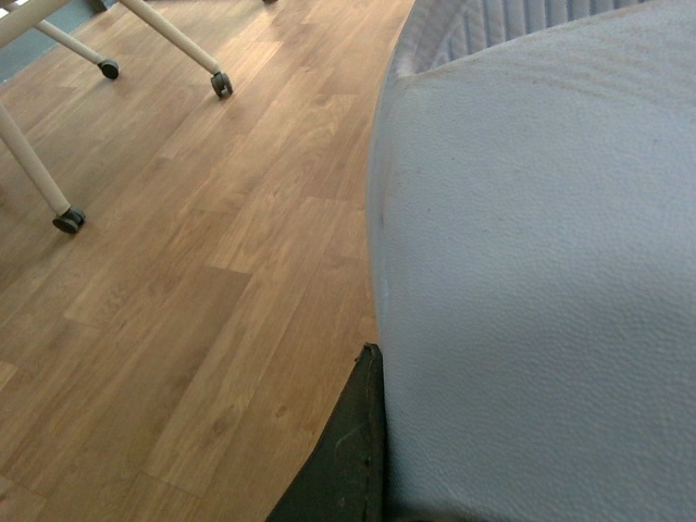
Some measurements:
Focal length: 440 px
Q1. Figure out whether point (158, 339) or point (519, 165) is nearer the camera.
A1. Point (519, 165).

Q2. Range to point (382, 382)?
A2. Approximately 7.1 centimetres.

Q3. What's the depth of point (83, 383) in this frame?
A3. Approximately 70.2 centimetres.

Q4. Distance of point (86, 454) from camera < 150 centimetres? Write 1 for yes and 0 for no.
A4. 1

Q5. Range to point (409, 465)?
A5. Approximately 6.8 centimetres.

